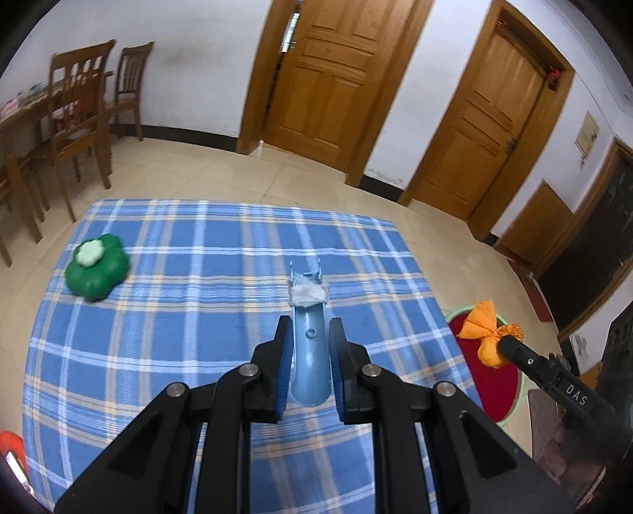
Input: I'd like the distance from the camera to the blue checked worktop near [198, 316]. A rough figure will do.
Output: It's roughly 0.2 meters from the lens.
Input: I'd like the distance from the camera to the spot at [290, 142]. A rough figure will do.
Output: It's roughly 1.9 meters from the lens.
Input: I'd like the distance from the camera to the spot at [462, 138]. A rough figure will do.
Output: It's roughly 1.5 meters from the lens.
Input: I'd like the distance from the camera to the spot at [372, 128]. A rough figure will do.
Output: It's roughly 1.5 meters from the lens.
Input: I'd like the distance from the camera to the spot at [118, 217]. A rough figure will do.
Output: It's roughly 0.3 meters from the lens.
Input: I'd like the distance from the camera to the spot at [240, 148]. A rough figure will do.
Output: It's roughly 1.7 meters from the lens.
